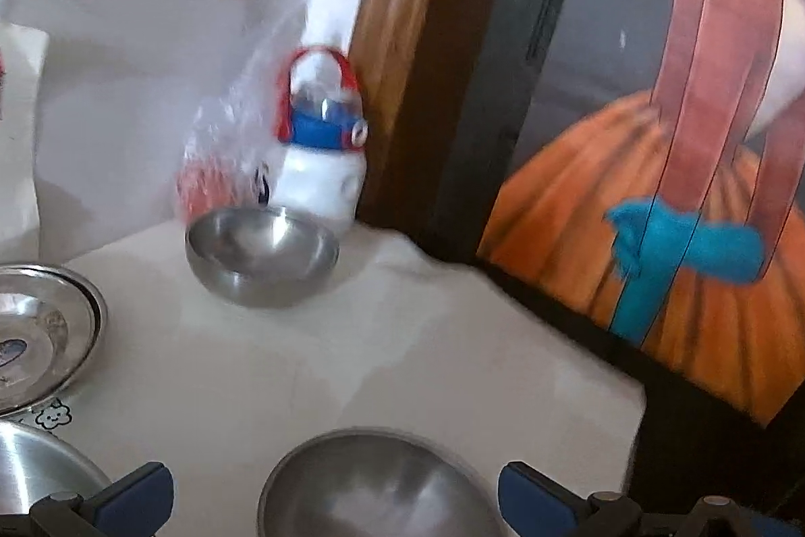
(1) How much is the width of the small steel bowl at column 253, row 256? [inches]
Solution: The physical width of the small steel bowl at column 253, row 256 comes out to 4.8 inches.
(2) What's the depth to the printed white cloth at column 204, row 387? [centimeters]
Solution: Looking through the camera, the printed white cloth at column 204, row 387 is about 34.2 centimeters away.
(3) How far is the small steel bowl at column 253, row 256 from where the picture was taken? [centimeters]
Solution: The small steel bowl at column 253, row 256 appears at a camera distance of 43.4 centimeters.
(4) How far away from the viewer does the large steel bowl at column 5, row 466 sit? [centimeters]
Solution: The distance between the lens and the large steel bowl at column 5, row 466 is 20.0 centimeters.
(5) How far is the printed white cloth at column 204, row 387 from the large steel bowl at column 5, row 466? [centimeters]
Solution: The real-world distance between the printed white cloth at column 204, row 387 and the large steel bowl at column 5, row 466 is approximately 15.9 centimeters.
